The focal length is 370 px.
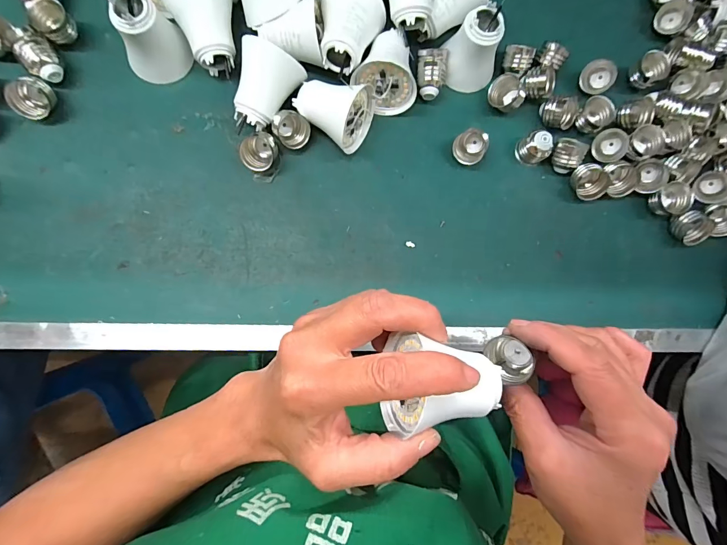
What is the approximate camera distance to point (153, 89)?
1.022 ft

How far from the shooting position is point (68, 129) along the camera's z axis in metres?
0.299

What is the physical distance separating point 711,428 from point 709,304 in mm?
108

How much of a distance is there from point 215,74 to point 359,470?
1.032ft

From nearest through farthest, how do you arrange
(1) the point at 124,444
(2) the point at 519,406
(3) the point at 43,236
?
(2) the point at 519,406, (1) the point at 124,444, (3) the point at 43,236

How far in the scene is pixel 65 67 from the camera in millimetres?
302

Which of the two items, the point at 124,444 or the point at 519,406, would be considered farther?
the point at 124,444

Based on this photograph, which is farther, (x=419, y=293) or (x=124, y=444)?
(x=419, y=293)

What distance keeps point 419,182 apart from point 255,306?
0.566 feet

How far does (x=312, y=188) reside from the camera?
1.018 ft

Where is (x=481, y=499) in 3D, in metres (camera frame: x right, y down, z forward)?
(0.104, 0.201, 0.327)

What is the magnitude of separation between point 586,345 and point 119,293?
32.0 centimetres

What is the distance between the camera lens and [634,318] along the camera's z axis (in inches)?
12.71

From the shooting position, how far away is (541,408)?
0.200m

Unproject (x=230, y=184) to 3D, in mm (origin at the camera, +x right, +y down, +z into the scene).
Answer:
(-110, -73, 307)

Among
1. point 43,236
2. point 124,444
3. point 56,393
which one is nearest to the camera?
point 124,444

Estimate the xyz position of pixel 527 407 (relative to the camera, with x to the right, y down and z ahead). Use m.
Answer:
(0.090, 0.073, 0.201)

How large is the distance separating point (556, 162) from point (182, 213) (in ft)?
1.043

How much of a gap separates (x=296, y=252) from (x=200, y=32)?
184 mm

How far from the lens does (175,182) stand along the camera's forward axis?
30.4 centimetres

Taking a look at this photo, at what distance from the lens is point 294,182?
311 mm

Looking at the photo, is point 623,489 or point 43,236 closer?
point 623,489

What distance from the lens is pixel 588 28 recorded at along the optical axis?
0.348 meters
